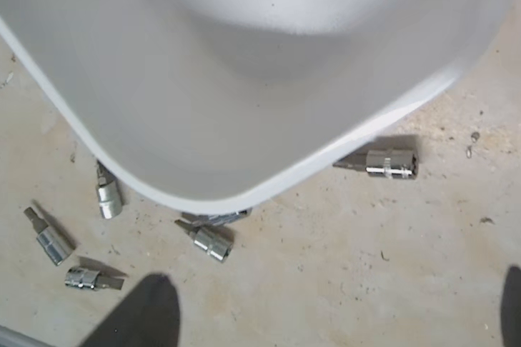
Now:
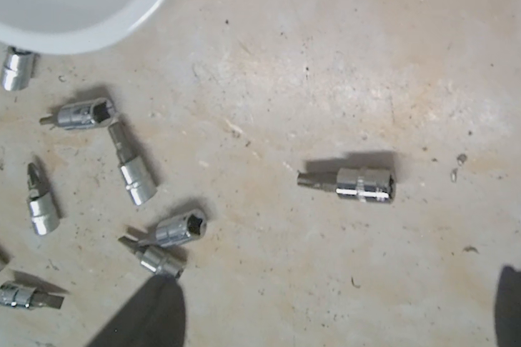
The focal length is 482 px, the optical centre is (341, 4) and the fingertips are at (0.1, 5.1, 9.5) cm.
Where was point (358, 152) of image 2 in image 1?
[384, 135]
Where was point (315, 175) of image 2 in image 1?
[347, 158]
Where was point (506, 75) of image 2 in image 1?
[510, 59]
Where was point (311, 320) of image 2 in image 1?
[345, 295]
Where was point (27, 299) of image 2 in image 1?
[92, 281]
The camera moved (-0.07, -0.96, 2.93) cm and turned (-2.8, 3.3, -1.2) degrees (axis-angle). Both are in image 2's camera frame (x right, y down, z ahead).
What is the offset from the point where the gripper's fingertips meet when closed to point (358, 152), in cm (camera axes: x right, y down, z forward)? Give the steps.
Same point in image 1: (384, 135)
Lens distortion: small
Corrected for the turn = (384, 135) rotated by (2.8, -3.3, 1.2) degrees = (353, 110)
Disparity in y = 110 - 152 = -42 px
Pixels from centre = 110 - 4 = 106 px
Depth = (focal length * move down - pixels from centre * move ahead) / disparity = (482 * (-0.96) - 106 * 2.93) / (-42) = (-462.72 - 310.58) / (-42) = -773.3 / (-42) = 18.4 cm
Right of the camera: about 0.6 cm
Down from the camera: about 5.3 cm
Offset = (right, down, depth) - fingertips = (0.6, 5.3, 18.4) - (0.1, 5.1, 9.5) = (0.5, 0.2, 8.9) cm
Would the fingertips close on that exact spot? no
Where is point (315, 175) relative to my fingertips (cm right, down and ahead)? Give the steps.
Same point in image 1: (347, 158)
Lens distortion: small
Corrected for the turn = (347, 158) rotated by (2.8, -3.3, 1.2) degrees = (316, 132)
Disparity in y = 132 - 175 = -43 px
Pixels from centre = 132 - 4 = 128 px
Depth = (focal length * move down - pixels from centre * move ahead) / disparity = (482 * (-0.96) - 128 * 2.93) / (-43) = (-462.72 - 375.04) / (-43) = -837.76 / (-43) = 19.5 cm
Right of the camera: about -1.1 cm
Down from the camera: about 6.5 cm
Offset = (right, down, depth) - fingertips = (-1.1, 6.5, 19.5) - (0.1, 5.1, 9.5) = (-1.2, 1.4, 10.0) cm
Would the fingertips close on that exact spot? no
